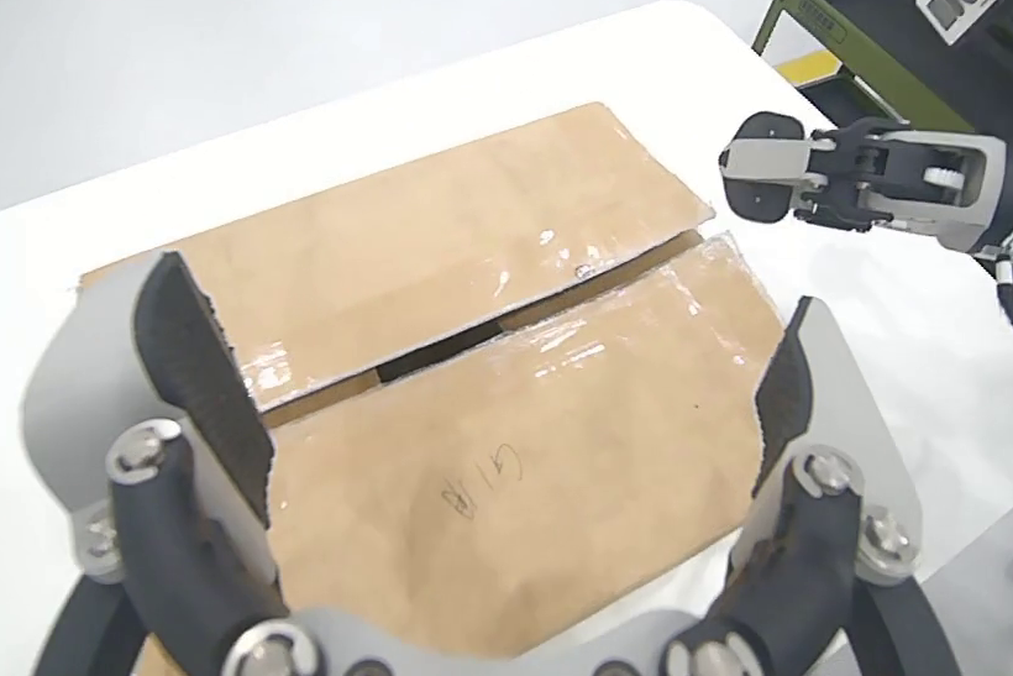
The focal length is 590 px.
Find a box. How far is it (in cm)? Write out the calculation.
Location: (500, 361)
Edges: (434, 154), (585, 616)
Size in pixels = sqrt((585 - 434)^2 + (616 - 154)^2) = 486 px
Real size: about 24.5 cm
Distance = focal length * real size / size in pixels = 590 * 24.5 / 486 = 29.7 cm
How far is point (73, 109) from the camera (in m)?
1.436
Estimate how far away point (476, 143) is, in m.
0.354
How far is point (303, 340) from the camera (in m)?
0.281
